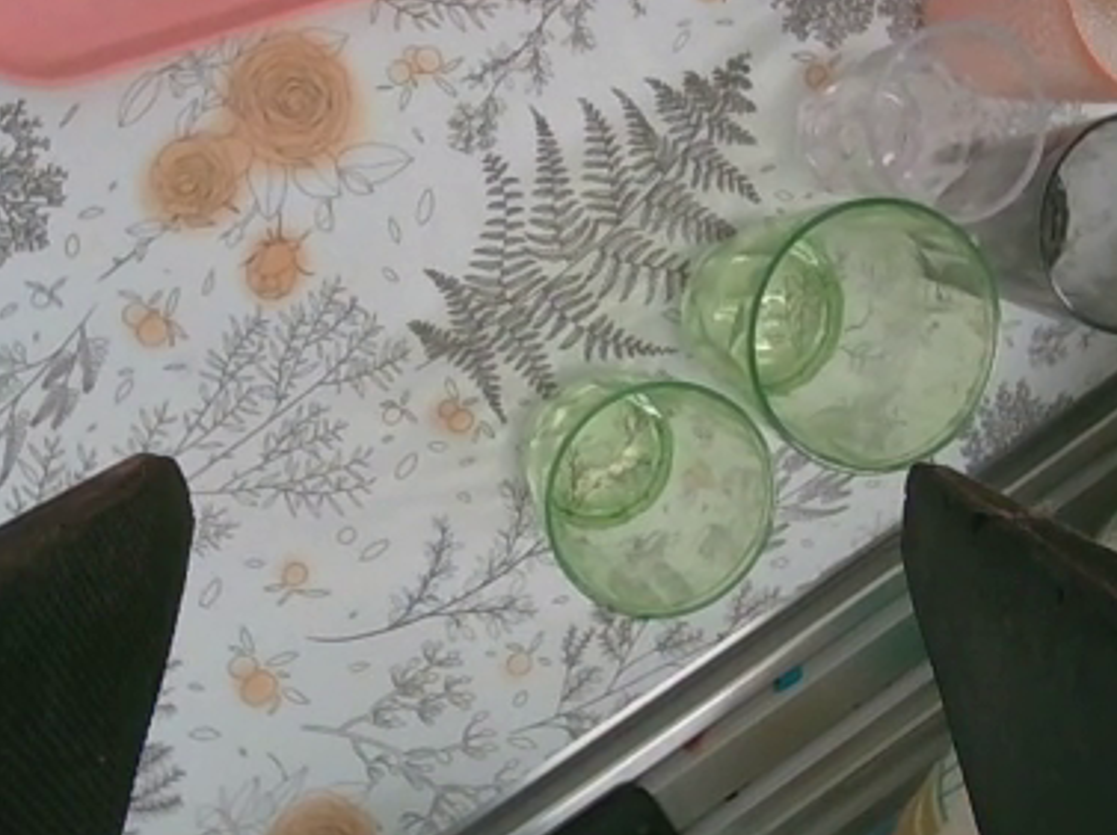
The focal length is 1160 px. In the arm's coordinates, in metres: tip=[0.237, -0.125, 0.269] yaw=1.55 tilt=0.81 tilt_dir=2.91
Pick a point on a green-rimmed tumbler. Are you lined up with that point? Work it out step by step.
Green-rimmed tumbler: at (848, 318)
Spot straight below the gripper: (386, 333)
Gap right in the image ≈ 0.151 m
Gap up in the image ≈ 0.006 m
Image right, in the arm's axes = (cos(yaw), sin(yaw)) = (cos(1.55), sin(1.55)) = (0.021, 1.000)
Image up, in the arm's axes = (-sin(yaw), cos(yaw)) = (-1.000, 0.021)
Move = gap right × image right + gap up × image up = 0.151 × (0.021, 1.000) + 0.006 × (-1.000, 0.021) = (-0.003, 0.151) m
Goal = tip + move = (0.237, -0.125) + (-0.003, 0.151) = (0.234, 0.026) m
Length of the move = √((-0.003)² + 0.151²) = 0.151 m
Lined up (within 0.02 m)? 0.151 ≥ 0.02, so no
